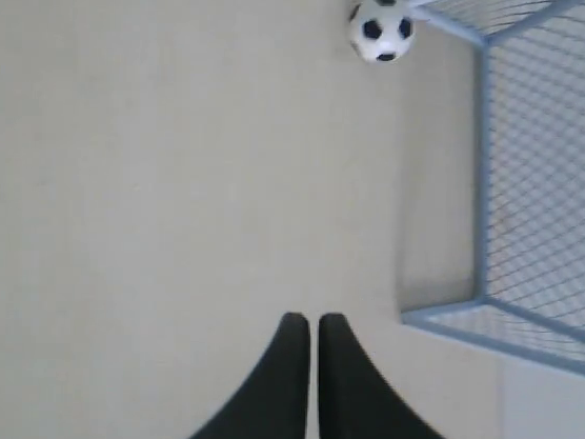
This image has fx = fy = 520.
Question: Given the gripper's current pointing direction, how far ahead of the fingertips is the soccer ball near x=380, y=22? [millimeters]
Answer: 209 millimeters along the approach axis.

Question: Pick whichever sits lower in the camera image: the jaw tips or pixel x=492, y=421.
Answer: In the camera image, pixel x=492, y=421 appears lower than the jaw tips.

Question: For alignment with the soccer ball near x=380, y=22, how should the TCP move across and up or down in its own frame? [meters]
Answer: Go 0.03 meters to the right and 0.07 meters up.

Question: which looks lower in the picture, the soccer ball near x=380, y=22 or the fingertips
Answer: In the picture, the fingertips appear lower than the soccer ball near x=380, y=22.

